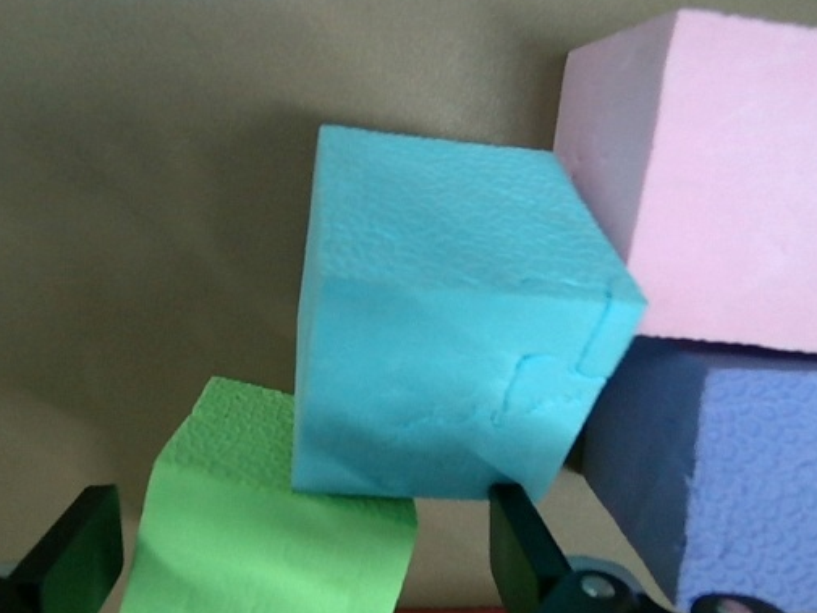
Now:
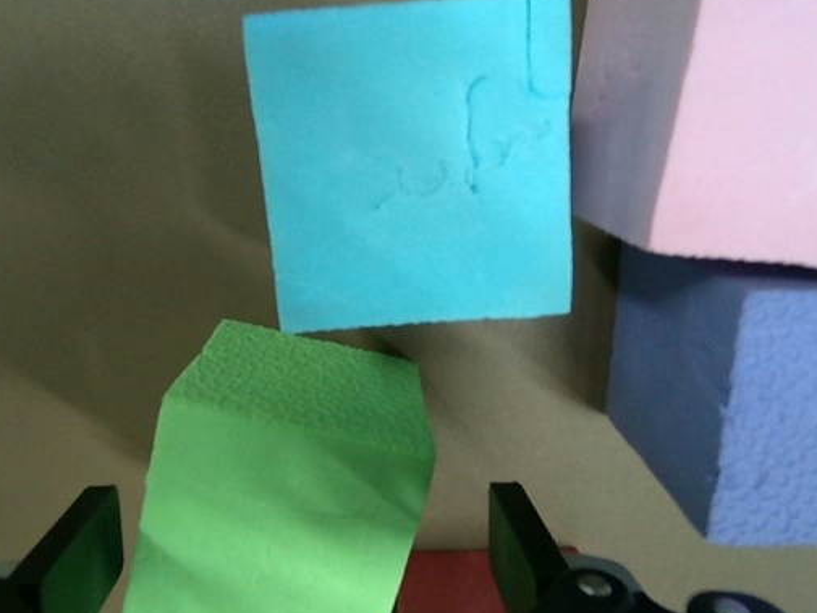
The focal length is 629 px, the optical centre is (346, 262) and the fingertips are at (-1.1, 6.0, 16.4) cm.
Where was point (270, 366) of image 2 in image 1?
[258, 427]
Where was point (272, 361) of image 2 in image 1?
[260, 422]
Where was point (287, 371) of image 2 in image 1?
[274, 432]
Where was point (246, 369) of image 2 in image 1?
[235, 431]
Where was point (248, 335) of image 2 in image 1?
[236, 394]
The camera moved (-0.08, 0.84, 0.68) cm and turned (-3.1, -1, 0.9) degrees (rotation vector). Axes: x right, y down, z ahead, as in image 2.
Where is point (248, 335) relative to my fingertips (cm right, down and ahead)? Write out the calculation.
Match in image 1: (236, 394)
Lens distortion: small
With the camera's turn undone = (236, 394) rotated by (3.1, 1, -0.9) degrees = (250, 360)
Shift in y = 360 - 335 = 25 px
Pixels from centre = 360 - 262 = 98 px
Depth = (focal length · move down - pixels from centre · move ahead) / shift = (629 · 0.84 - 98 · 0.68) / 25 = (528.36 - 66.64) / 25 = 461.72 / 25 = 18.5 cm
Right of the camera = (x - centre x) · depth / focal length = (248 - 346) · 18.5 / 629 = -2.9 cm
Down from the camera = (y - centre y) · depth / focal length = (335 - 262) · 18.5 / 629 = 2.1 cm
From the fingertips = (right, down, depth) - fingertips = (-2.9, 2.1, 18.5) - (-1.1, 6.0, 16.4) = (-1.8, -3.9, 2.1) cm
Between the fingers? no
